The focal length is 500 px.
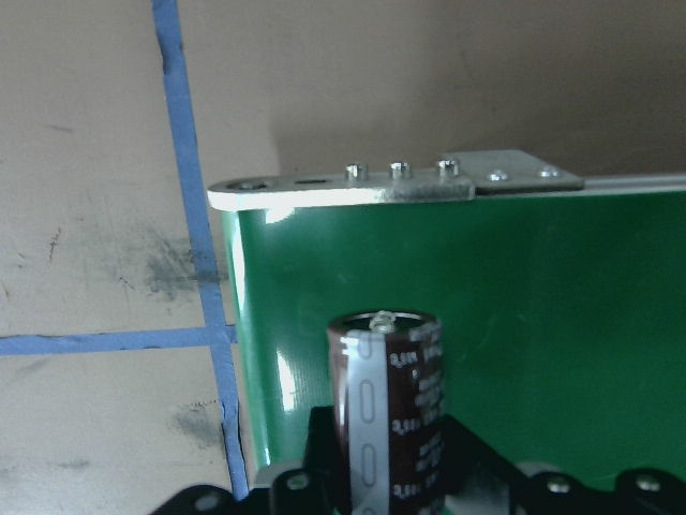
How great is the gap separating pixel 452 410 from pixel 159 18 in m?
0.190

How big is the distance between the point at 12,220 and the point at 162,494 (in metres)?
0.167

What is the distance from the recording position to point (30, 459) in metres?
0.275

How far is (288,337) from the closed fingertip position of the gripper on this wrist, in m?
0.045

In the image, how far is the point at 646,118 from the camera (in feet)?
0.682

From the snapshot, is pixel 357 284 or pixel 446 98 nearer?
pixel 357 284

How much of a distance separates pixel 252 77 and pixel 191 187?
0.181ft

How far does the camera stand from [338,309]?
163 mm

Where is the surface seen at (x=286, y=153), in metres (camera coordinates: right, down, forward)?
(-0.027, -0.045, 0.216)

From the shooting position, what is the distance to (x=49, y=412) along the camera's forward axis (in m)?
0.264

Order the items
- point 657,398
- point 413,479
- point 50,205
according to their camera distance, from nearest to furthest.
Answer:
point 413,479
point 657,398
point 50,205

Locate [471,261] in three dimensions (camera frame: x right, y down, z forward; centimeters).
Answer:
(3.9, 0.1, 15.7)

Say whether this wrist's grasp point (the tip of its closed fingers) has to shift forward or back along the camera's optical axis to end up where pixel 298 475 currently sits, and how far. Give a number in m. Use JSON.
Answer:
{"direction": "back", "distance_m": 0.047}

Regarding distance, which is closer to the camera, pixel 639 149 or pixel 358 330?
pixel 358 330

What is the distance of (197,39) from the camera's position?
0.665ft

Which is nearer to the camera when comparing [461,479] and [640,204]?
[461,479]

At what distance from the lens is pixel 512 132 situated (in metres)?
0.211

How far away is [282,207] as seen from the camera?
0.493 feet

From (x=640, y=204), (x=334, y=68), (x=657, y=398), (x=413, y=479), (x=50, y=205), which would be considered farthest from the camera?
(x=50, y=205)

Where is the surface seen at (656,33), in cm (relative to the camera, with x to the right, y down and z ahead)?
(12.4, -8.9, 19.7)

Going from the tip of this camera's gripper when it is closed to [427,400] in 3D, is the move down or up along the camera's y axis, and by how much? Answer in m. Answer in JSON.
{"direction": "up", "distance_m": 0.024}

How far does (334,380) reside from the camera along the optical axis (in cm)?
12.4

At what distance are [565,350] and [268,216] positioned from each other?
0.108 meters

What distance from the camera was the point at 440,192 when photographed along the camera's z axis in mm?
148

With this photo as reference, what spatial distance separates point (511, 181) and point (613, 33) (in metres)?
0.097

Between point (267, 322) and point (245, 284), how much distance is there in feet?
0.048

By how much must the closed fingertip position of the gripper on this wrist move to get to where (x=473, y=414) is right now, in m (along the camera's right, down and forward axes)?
(0.032, -0.003, 0.015)
